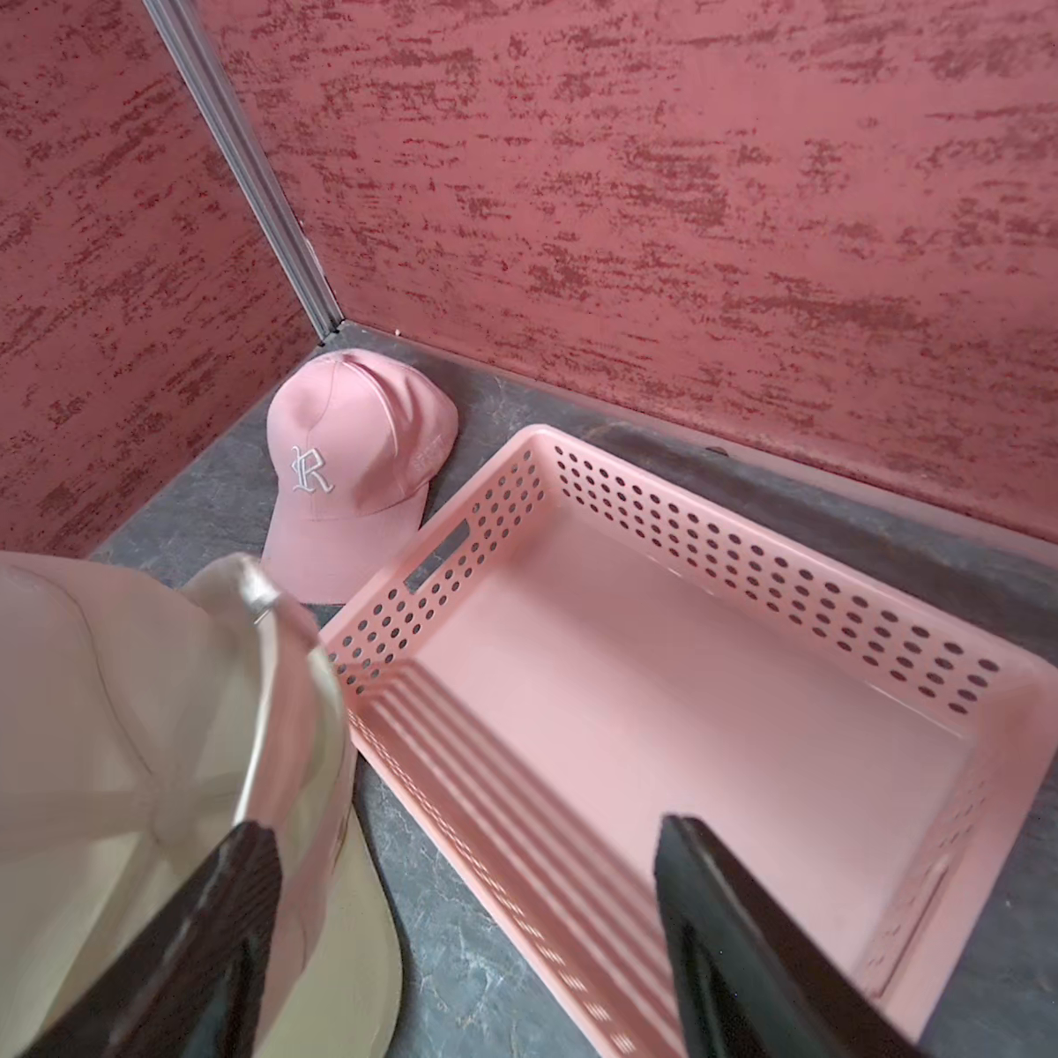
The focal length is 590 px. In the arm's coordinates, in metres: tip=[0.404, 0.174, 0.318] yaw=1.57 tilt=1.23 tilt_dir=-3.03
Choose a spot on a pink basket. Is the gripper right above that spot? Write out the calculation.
Pink basket: pixel (601, 659)
Where the gripper would land: (624, 1031)
Error right in the picture ≈ 0.017 m, after correcting for the viewing angle (in raw pixels, the point is left of the landing spot)
Error up in the picture ≈ 0.194 m
Picture right, in the arm's axes = (cos(yaw), sin(yaw)) = (cos(1.57), sin(1.57)) = (0.001, 1.000)
Picture up, in the arm's axes = (-sin(yaw), cos(yaw)) = (-1.000, 0.001)
Move = error right × picture right + error up × picture up = 0.017 × (0.001, 1.000) + 0.194 × (-1.000, 0.001) = (-0.194, 0.017) m
New position = tip + move = (0.404, 0.174) + (-0.194, 0.017) = (0.210, 0.191) m
Length of the move = √((-0.194)² + 0.017²) = 0.195 m
Lined up (within 0.02 m)? 0.195 ≥ 0.02, so no
